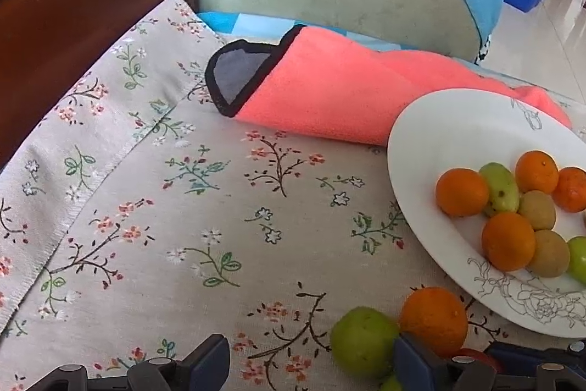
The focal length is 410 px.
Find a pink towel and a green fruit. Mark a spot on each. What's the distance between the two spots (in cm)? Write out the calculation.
Pink towel: pixel (317, 82), depth ≈ 26.6 cm
Green fruit: pixel (363, 335), depth ≈ 17.0 cm
Gap across the image ≈ 15.0 cm
Depth gap = 26.6 - 17.0 = 9.6 cm
Distance = sqrt(gap across the image^2 + depth gap^2) = sqrt(15.0^2 + 9.6^2) = 17.8 cm
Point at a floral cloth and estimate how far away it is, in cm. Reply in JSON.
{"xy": [146, 224], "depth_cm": 21.8}
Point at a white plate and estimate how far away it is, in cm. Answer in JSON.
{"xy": [455, 127], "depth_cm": 27.7}
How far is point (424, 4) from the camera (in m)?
0.349
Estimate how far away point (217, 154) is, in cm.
25.5
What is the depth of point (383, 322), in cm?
17.3
